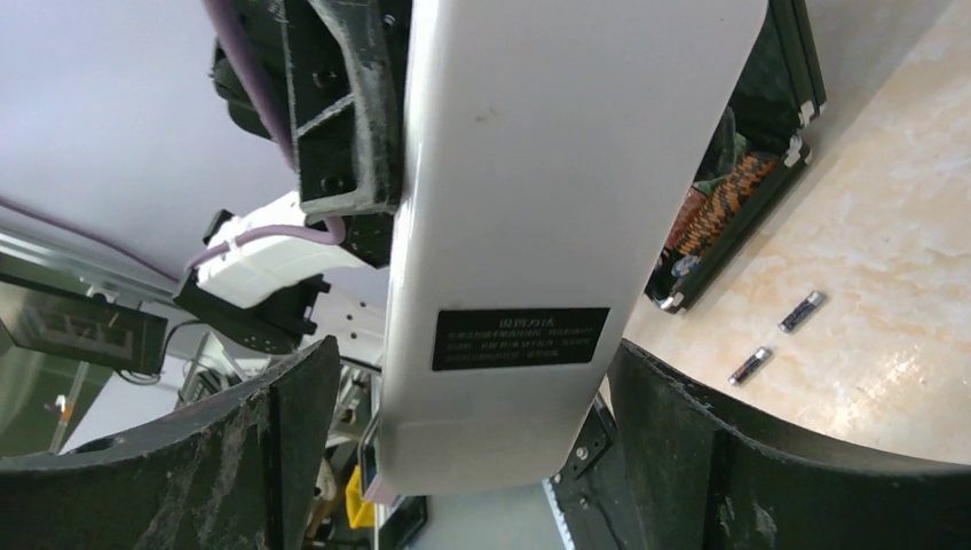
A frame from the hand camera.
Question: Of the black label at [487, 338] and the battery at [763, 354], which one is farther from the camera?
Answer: the battery

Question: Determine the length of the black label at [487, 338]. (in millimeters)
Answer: roughly 35 millimetres

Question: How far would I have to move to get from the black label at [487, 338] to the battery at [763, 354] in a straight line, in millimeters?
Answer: roughly 421 millimetres

